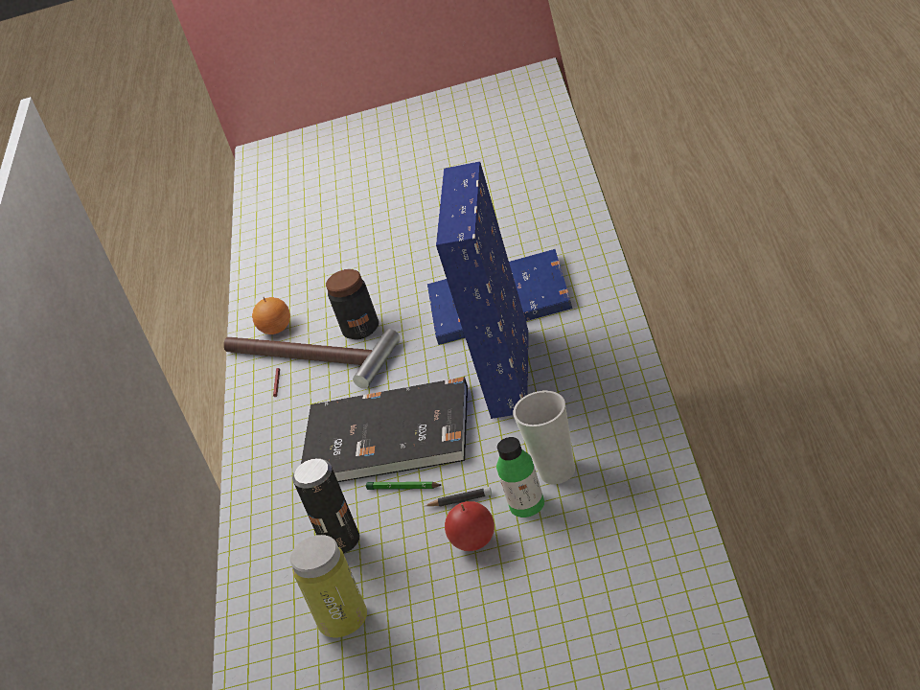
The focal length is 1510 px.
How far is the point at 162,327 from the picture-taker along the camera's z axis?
4.270 meters

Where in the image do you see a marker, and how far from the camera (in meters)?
(461, 497), 2.013 meters

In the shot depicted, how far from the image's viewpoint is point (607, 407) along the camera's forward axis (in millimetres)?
2095

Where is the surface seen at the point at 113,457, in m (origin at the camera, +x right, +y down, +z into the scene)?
(-0.650, 0.211, 2.826)

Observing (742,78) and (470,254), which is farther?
(742,78)

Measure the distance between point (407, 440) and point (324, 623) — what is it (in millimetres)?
344

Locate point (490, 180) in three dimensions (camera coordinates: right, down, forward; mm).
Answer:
(53, -289, 2646)

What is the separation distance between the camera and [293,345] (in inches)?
92.87

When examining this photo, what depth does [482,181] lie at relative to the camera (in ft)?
6.843

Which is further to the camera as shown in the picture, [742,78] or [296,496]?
[742,78]

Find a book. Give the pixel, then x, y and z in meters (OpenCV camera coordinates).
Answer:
(390, 429), at (-0.099, 0.121, 2.146)

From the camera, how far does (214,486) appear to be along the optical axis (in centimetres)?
349.6

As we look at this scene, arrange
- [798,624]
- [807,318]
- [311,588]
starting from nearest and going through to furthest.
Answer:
[311,588] → [798,624] → [807,318]

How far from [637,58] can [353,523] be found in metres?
3.113

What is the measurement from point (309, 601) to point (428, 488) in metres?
0.278

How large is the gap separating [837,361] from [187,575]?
5.011ft

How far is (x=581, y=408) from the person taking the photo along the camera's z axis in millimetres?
2108

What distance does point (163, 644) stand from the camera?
282.5 centimetres

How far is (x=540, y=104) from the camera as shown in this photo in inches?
110.71
